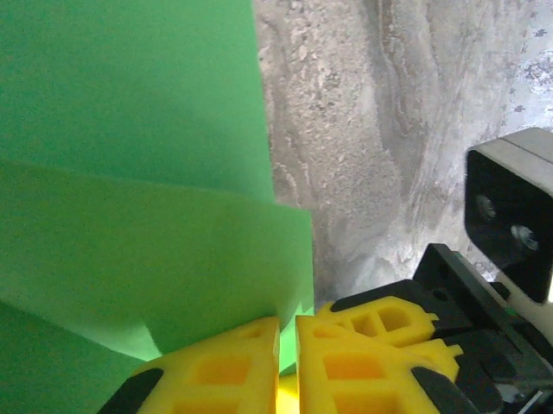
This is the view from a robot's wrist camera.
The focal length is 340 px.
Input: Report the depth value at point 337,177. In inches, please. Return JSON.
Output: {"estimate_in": 5.2}
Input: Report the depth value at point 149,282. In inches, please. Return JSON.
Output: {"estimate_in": 2.5}
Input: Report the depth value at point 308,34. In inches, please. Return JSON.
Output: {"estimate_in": 3.8}
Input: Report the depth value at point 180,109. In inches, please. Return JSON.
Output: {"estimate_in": 2.4}
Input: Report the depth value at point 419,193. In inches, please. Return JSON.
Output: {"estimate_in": 9.3}
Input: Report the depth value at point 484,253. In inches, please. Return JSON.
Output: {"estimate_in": 5.1}
